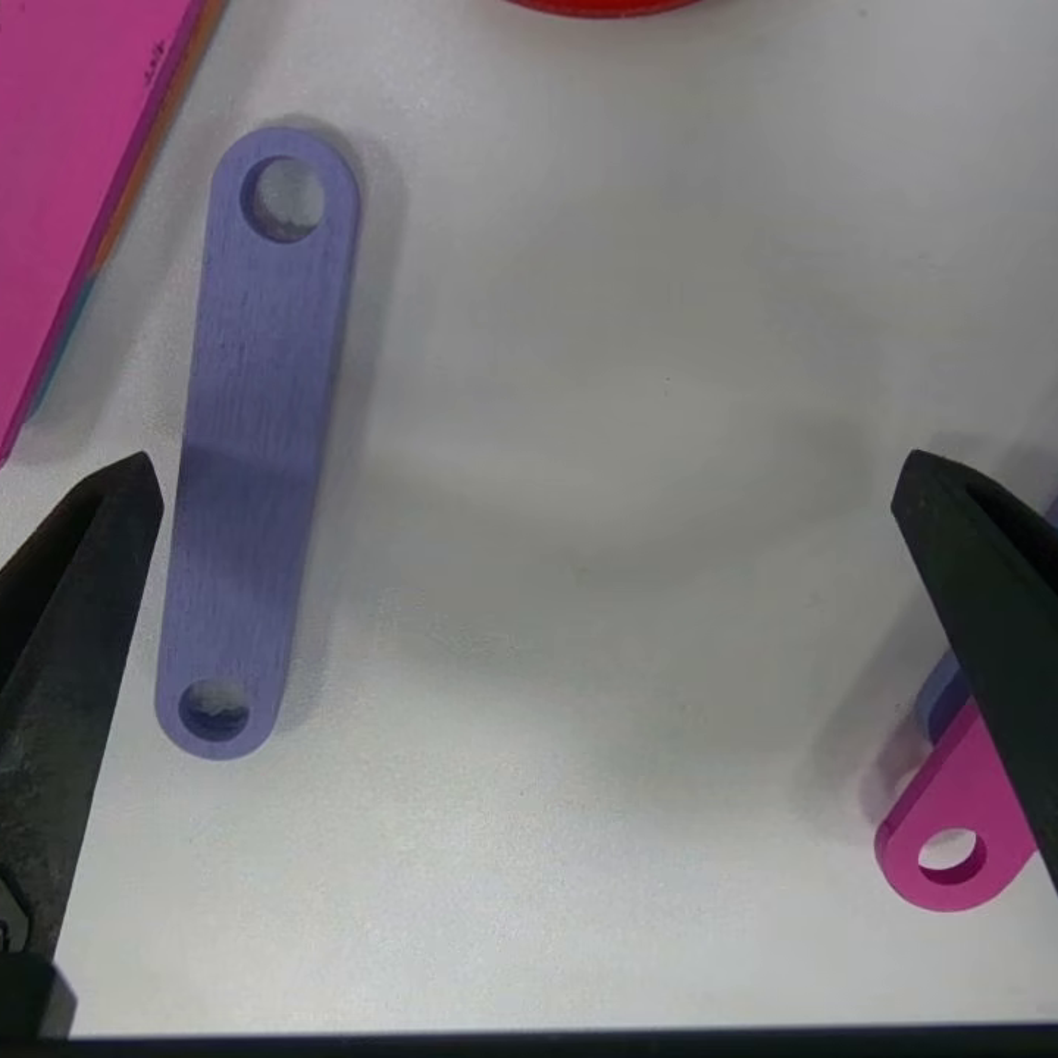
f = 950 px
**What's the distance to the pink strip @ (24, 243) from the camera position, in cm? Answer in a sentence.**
It's roughly 11.6 centimeters from the lens.

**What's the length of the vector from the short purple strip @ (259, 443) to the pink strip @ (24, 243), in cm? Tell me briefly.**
Approximately 3.7 centimeters.

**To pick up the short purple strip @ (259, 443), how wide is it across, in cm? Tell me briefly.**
Maybe 1.9 centimeters.

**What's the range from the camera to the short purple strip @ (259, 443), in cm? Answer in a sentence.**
The short purple strip @ (259, 443) sits about 12.6 centimeters away.

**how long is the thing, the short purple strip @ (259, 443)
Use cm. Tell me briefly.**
About 8.8 centimeters, I think.

